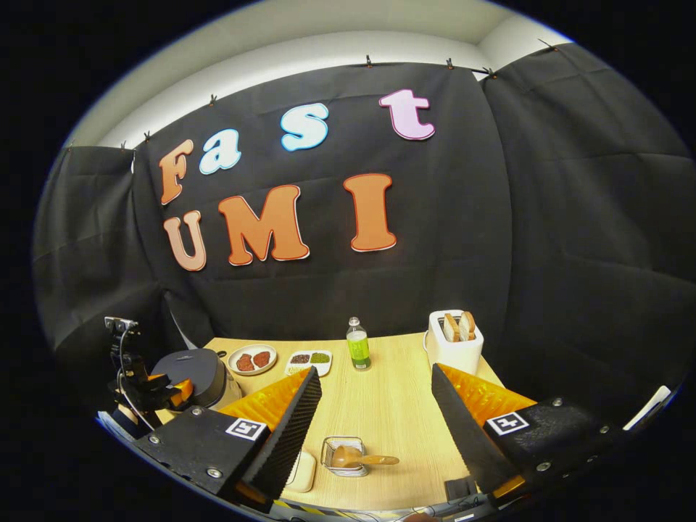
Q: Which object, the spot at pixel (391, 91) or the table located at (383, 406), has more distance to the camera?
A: Of the spot at pixel (391, 91) and the table located at (383, 406), the one sitting further away is the spot at pixel (391, 91).
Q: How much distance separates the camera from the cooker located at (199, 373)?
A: The cooker located at (199, 373) sits 43.1 centimeters from the camera.
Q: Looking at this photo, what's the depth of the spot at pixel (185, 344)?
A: The distance from the camera to the spot at pixel (185, 344) is 112.1 centimeters.
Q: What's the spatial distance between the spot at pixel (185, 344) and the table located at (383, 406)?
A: The real-world distance between the spot at pixel (185, 344) and the table located at (383, 406) is approximately 130.9 centimeters.
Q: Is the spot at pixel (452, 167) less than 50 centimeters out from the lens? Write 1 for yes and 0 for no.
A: 0
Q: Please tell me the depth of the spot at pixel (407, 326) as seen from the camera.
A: The spot at pixel (407, 326) appears at a camera distance of 91.0 centimeters.
